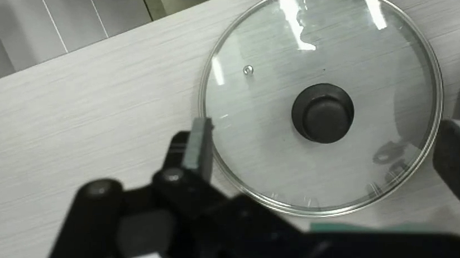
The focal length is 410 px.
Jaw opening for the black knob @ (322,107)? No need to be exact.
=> approx. 6 centimetres
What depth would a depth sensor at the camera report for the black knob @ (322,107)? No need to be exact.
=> approx. 38 centimetres
